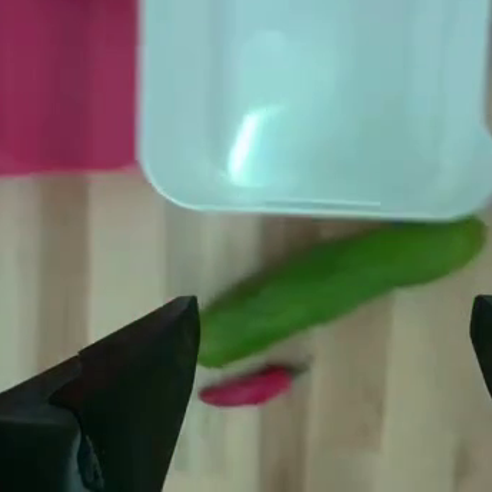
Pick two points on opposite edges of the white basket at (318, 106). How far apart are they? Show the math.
True span ~ 13.7 cm
Edges: (139, 99), (485, 99)
Apparent span = 485 - 139 = 346 px
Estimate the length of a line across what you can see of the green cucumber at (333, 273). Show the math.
True span ~ 3.7 cm
Edges: (321, 242), (349, 312)
Apparent span = sqrt((349 - 321)**2 + (312 - 242)**2) = 75 px
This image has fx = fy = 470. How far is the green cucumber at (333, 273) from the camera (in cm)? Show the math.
Depth = focal length * true span / apparent span = 470 * 3.7 / 75 = 23.2 cm
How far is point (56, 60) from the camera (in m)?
0.253
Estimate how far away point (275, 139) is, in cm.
25.0
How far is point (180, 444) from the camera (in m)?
0.272
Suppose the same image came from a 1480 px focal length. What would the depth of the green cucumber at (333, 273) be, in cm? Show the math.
Depth = focal length * true span / apparent span = 1480 * 3.7 / 75 = 73.0 cm
